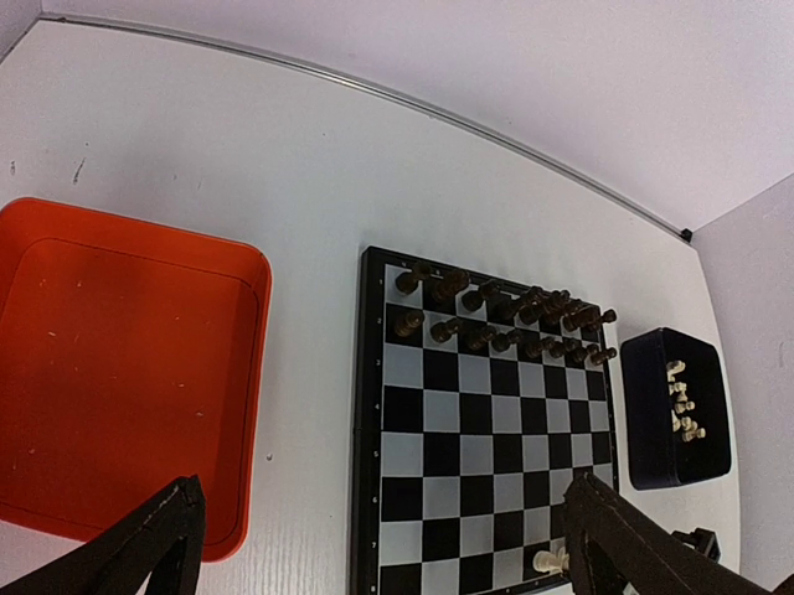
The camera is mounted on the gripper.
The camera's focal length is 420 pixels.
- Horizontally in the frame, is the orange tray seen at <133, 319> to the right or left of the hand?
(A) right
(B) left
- B
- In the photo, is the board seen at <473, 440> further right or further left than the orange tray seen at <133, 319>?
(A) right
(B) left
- A
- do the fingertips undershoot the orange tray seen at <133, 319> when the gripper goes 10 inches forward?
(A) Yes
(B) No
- B
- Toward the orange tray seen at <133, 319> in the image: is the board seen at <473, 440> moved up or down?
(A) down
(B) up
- B
